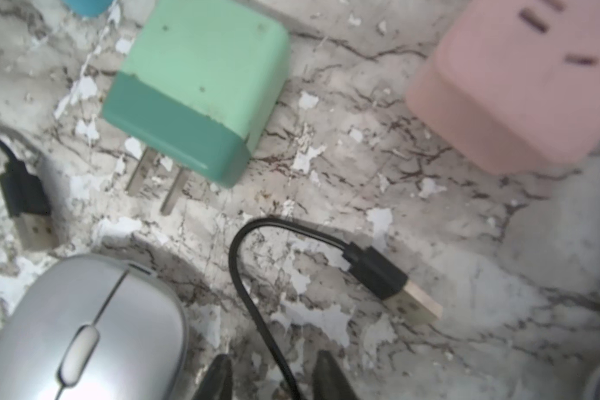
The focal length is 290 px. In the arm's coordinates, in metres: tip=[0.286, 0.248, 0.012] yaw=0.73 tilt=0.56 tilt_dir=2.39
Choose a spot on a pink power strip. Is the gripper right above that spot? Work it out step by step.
Pink power strip: pixel (545, 60)
Going straight down, the gripper lands at: (267, 365)
Error right in the image ≈ 0.073 m
Error up in the image ≈ 0.083 m
Image right, in the arm's axes = (cos(yaw), sin(yaw)) = (cos(0.73), sin(0.73)) = (0.745, 0.667)
Image up, in the arm's axes = (-sin(yaw), cos(yaw)) = (-0.667, 0.745)
Move = error right * image right + error up * image up = 0.073 * (0.745, 0.667) + 0.083 * (-0.667, 0.745) = (-0.001, 0.111) m
Target = tip + move = (0.286, 0.248) + (-0.001, 0.111) = (0.285, 0.359) m
Distance to move = sqrt((-0.001)^2 + 0.111^2) = 0.111 m
Lined up (within 0.02 m)? 0.111 >= 0.02, so no
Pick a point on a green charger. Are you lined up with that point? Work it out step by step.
Green charger: pixel (198, 82)
Going straight down, the gripper lands at: (267, 365)
Error right in the image ≈ -0.017 m
Error up in the image ≈ 0.081 m
Image right, in the arm's axes = (cos(yaw), sin(yaw)) = (cos(0.73), sin(0.73)) = (0.745, 0.667)
Image up, in the arm's axes = (-sin(yaw), cos(yaw)) = (-0.667, 0.745)
Move = error right * image right + error up * image up = -0.017 * (0.745, 0.667) + 0.081 * (-0.667, 0.745) = (-0.067, 0.049) m
Target = tip + move = (0.286, 0.248) + (-0.067, 0.049) = (0.219, 0.297) m
Distance to move = sqrt((-0.067)^2 + 0.049^2) = 0.083 m
Lined up (within 0.02 m)? 0.083 >= 0.02, so no
